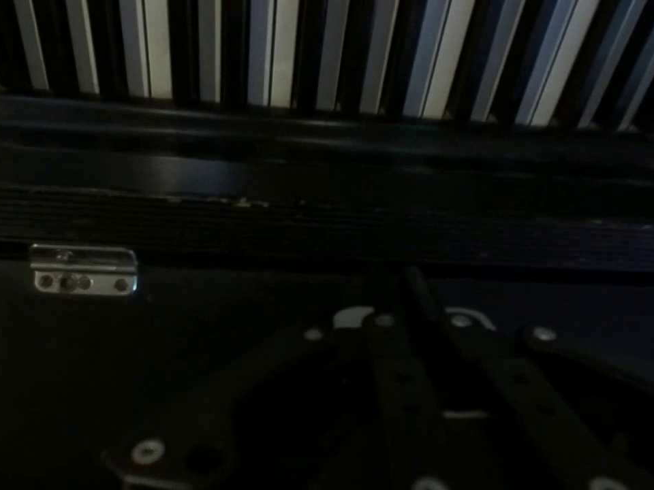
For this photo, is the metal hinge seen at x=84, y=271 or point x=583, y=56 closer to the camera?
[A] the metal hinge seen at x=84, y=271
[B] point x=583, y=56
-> [A]
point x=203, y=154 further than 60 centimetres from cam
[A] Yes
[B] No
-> [B]
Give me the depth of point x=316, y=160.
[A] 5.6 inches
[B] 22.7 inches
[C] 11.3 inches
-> [C]
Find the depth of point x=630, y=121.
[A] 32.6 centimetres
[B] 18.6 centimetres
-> [A]
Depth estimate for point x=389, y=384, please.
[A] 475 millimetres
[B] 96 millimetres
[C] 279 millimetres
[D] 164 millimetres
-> [B]
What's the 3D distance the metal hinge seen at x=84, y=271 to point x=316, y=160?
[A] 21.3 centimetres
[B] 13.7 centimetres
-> [B]
